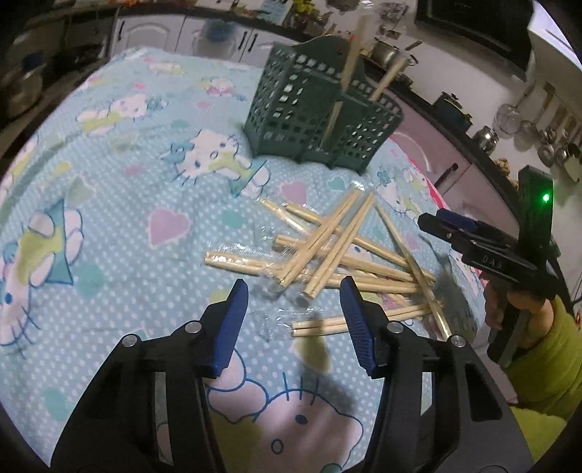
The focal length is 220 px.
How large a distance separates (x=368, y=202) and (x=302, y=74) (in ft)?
0.53

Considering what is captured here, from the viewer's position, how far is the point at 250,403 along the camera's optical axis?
0.303 feet

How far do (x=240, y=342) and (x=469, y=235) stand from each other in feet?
0.64

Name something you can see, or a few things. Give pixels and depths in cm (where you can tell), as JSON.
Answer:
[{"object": "yellow-green sleeve", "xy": [546, 346]}, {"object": "dark green perforated utensil holder", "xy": [302, 120], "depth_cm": 21.7}]

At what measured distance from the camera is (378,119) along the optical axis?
0.24 metres

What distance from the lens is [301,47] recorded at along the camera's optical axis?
0.648 ft

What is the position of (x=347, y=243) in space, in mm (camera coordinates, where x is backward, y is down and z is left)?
(-186, 10, -48)

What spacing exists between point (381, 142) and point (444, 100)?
2.291 feet

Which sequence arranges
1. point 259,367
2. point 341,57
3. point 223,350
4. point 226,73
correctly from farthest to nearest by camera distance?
1. point 226,73
2. point 341,57
3. point 259,367
4. point 223,350

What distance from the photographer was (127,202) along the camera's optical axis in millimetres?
131

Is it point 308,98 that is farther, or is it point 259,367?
point 308,98

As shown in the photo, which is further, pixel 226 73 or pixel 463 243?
pixel 226 73

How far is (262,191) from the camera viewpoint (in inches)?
7.81

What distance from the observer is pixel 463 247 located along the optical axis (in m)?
0.15

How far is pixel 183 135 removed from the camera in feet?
0.67

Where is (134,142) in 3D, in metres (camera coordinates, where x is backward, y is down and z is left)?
(-0.168, -0.087, 0.154)

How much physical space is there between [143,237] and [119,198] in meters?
0.04

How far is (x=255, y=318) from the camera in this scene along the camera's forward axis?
0.13 meters
